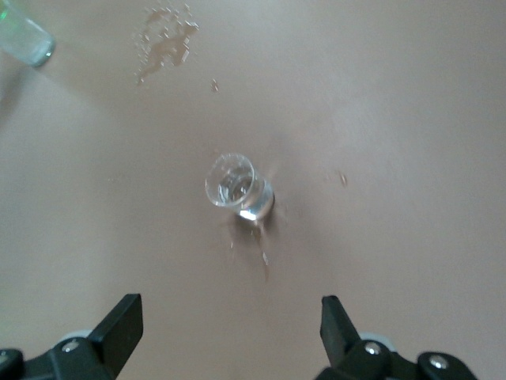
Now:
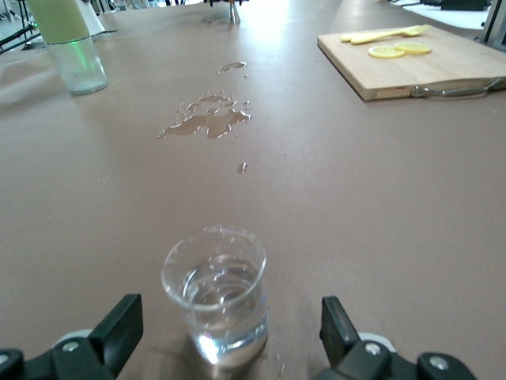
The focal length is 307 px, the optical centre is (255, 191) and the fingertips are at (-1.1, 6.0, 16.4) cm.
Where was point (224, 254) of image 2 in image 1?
[230, 168]
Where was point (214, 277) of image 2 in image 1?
[232, 181]
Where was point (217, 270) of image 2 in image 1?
[231, 179]
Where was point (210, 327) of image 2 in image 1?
[244, 206]
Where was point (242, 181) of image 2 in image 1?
[220, 98]
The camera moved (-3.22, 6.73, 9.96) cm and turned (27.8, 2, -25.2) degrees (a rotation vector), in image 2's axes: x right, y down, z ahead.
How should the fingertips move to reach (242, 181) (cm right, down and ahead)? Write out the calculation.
In image 1: (220, 98)
Lens distortion: small
With the camera's turn undone = (220, 98) rotated by (-27.8, -2, 25.2) degrees = (220, 237)
Disparity in y = 237 - 181 = 56 px
Pixels from centre = 237 - 191 = 46 px
Depth = (focal length * move down - pixels from centre * move ahead) / disparity = (307 * 6.73 - 46 * 9.96) / 56 = (2066.11 - 458.16) / 56 = 1607.95 / 56 = 28.7 cm
Right of the camera = (x - centre x) * depth / focal length = (242 - 255) * 28.7 / 307 = -1.2 cm
Down from the camera = (y - centre y) * depth / focal length = (181 - 191) * 28.7 / 307 = -0.9 cm
From the fingertips = (right, down, depth) - fingertips = (-1.2, -0.9, 28.7) - (-1.1, 6.0, 16.4) = (-0.1, -6.9, 12.3) cm
If I closed now, would that point be between the fingertips? no
